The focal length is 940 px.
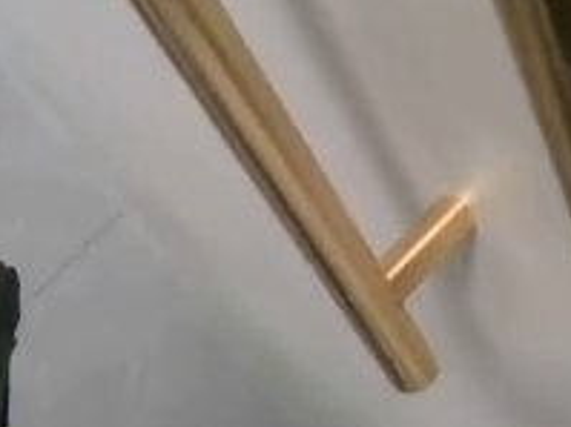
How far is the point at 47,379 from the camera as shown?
1.957ft

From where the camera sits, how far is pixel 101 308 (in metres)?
0.600

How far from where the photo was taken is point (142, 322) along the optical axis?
0.621 meters

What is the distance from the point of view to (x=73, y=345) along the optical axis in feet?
1.964

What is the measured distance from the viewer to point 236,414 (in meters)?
0.693

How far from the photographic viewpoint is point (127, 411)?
2.102 feet

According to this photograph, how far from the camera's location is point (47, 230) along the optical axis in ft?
1.843
